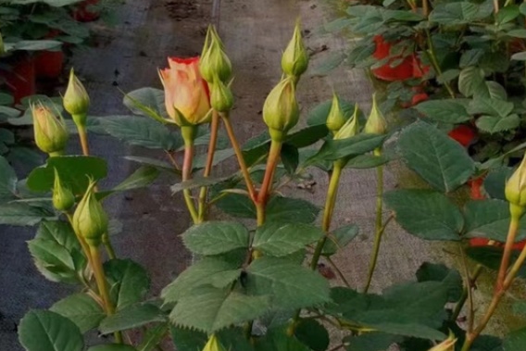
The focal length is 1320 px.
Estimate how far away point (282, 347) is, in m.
0.80
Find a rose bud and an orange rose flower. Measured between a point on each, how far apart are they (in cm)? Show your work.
Rose bud: pixel (522, 186), depth ≈ 77.2 cm
Orange rose flower: pixel (186, 92), depth ≈ 79.7 cm
Difference across the image ≈ 20.6 cm
Depth difference = 79.7 − 77.2 = 2.5 cm
Total distance = √(difference across the image² + depth difference²) = √(20.6² + 2.5²) = 20.8 cm
